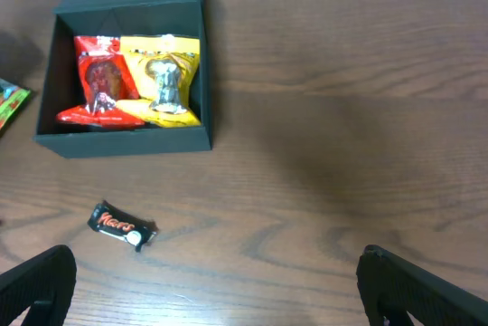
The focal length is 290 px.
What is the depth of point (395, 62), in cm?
41.2
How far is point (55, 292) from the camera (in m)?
0.09
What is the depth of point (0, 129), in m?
0.43
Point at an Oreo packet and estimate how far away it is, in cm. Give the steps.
Pixel: (111, 222)
Opposite edges: (93, 212), (150, 239)
Size in the image = sqrt((150 - 93)^2 + (239 - 212)^2) = 63 px
True size: about 8.2 cm
Distance = focal length * true size / size in the image = 290 * 8.2 / 63 = 37.7 cm
